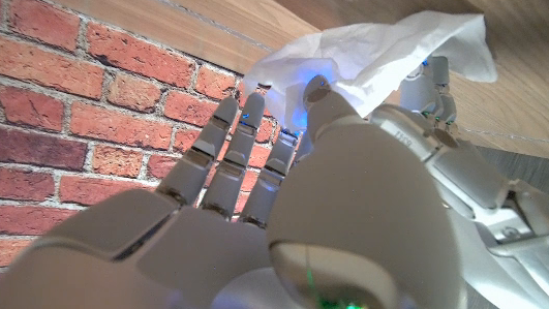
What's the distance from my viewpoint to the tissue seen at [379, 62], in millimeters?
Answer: 118
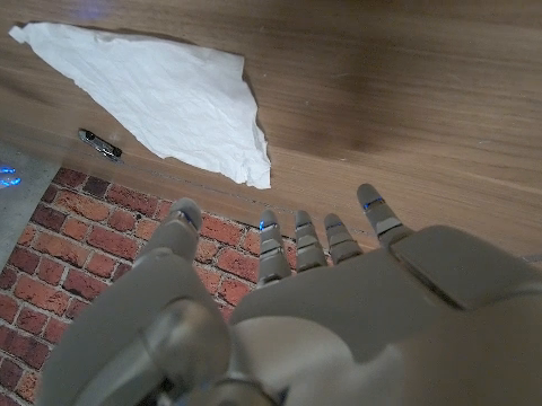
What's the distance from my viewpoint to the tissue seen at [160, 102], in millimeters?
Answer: 241
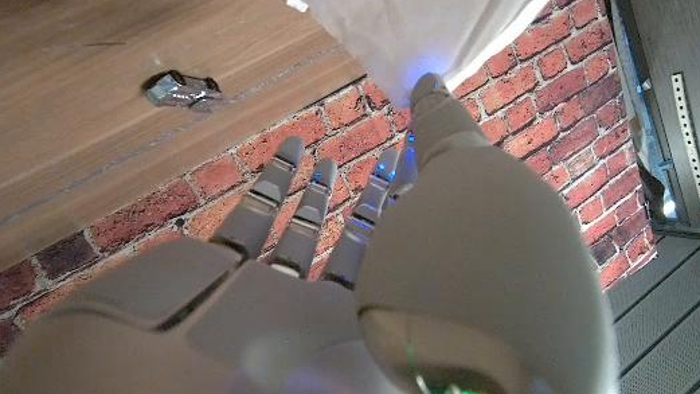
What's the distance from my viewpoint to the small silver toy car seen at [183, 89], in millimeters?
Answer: 241
